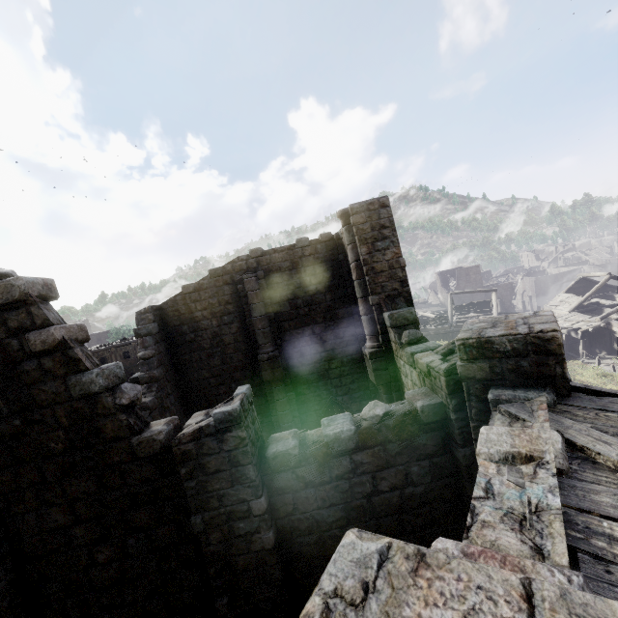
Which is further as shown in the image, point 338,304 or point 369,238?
point 338,304

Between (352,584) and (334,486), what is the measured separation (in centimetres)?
499

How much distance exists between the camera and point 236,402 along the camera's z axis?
230 inches

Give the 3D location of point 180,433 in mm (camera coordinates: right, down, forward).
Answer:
(-2451, 2359, 5875)

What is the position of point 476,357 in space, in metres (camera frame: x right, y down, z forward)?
(2.54, 0.74, 4.69)

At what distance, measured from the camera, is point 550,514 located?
2381mm

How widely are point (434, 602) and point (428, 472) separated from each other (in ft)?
17.5

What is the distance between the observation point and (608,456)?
2.92 metres

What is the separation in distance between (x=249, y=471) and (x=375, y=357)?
19.6 feet

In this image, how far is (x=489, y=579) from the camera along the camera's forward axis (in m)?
1.37

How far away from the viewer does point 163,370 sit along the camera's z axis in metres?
13.9

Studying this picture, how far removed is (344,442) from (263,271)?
10.1 meters

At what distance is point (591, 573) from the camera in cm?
203

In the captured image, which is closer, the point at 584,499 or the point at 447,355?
the point at 584,499

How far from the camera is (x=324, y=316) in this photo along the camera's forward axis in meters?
15.2

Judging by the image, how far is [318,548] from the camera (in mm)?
6109

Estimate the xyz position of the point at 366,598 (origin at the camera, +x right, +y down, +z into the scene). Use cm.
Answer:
(26, 132, 141)

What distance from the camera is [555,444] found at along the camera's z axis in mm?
3127

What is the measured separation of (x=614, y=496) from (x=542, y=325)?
239cm

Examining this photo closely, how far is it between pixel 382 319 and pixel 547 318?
18.3ft

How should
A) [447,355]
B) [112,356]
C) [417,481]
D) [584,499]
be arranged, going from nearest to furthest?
[584,499]
[417,481]
[447,355]
[112,356]

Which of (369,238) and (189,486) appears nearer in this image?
(189,486)

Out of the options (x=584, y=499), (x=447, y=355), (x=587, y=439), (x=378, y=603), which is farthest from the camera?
(x=447, y=355)
